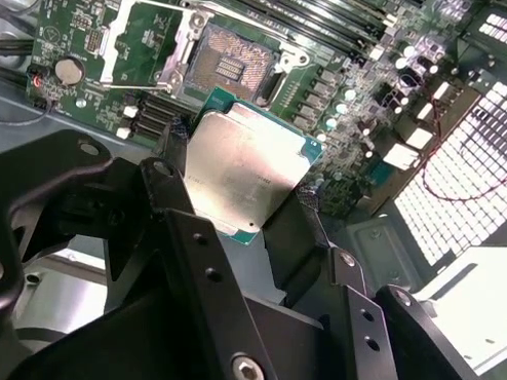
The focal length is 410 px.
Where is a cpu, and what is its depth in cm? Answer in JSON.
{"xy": [244, 167], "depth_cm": 14.5}
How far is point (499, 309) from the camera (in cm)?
48.3
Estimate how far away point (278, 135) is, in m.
0.145
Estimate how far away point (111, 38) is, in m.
0.250
